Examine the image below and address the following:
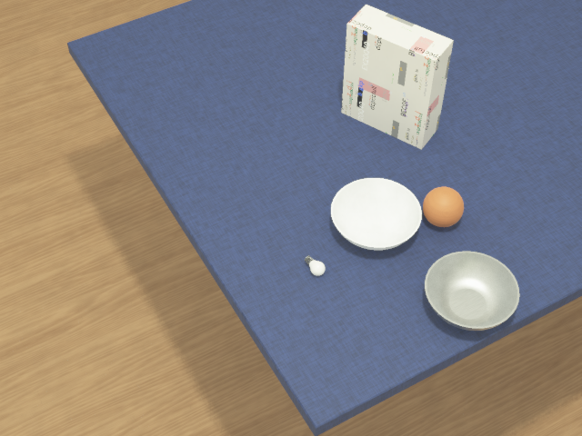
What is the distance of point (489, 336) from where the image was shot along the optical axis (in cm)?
143.9

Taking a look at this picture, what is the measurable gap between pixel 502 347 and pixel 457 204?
0.724m

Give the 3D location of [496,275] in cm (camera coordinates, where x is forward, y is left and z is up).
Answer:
(147.8, -32.1, -9.0)

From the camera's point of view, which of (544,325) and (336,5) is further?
(544,325)

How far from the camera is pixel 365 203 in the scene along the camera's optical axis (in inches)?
62.60

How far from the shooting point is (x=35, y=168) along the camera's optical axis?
2485mm

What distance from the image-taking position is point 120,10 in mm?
2899

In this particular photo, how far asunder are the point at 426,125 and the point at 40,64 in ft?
4.876

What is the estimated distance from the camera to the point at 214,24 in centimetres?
189.8

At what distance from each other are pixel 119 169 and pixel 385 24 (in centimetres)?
110.7

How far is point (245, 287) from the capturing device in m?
1.492

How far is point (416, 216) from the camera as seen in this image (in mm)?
1545

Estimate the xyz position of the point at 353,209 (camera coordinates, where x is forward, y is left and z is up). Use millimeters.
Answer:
(1582, -104, 14)

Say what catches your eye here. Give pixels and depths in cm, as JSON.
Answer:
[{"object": "bulb", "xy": [315, 266], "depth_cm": 149.2}, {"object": "bowl", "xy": [471, 291], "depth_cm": 148.5}]

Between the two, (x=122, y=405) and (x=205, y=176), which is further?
(x=122, y=405)

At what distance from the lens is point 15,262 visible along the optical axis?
2291 mm

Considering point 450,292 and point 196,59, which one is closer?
point 450,292

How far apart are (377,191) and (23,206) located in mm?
1157
